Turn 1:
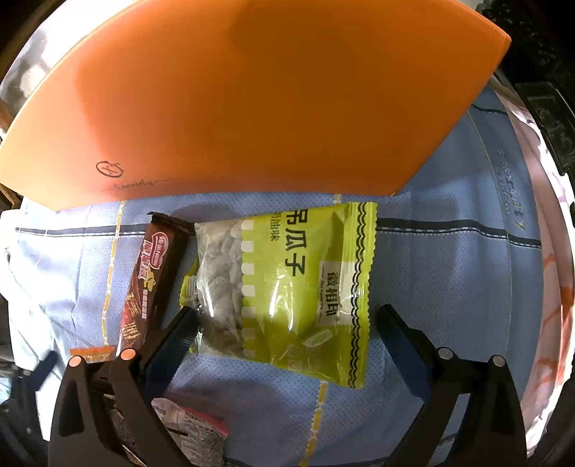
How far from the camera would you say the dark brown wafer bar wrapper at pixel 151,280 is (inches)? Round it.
5 inches.
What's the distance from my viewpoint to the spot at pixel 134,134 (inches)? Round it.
3 inches.
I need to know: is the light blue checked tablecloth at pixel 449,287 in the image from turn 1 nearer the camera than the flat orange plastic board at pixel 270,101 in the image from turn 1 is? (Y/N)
N.
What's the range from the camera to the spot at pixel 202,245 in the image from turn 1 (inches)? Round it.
4 inches.
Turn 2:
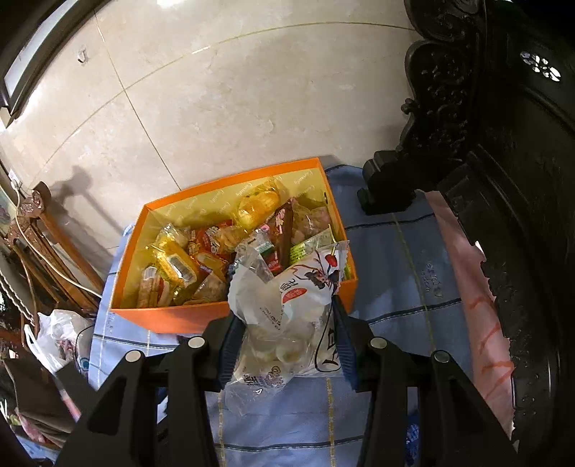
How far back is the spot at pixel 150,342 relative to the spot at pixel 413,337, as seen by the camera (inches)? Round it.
2 inches.
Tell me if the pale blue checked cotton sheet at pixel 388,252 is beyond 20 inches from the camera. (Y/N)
N.
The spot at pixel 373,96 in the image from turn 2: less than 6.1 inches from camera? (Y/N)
N.
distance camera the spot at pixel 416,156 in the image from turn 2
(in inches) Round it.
11 inches.
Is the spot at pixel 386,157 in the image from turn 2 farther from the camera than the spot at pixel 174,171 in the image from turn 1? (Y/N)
Y.
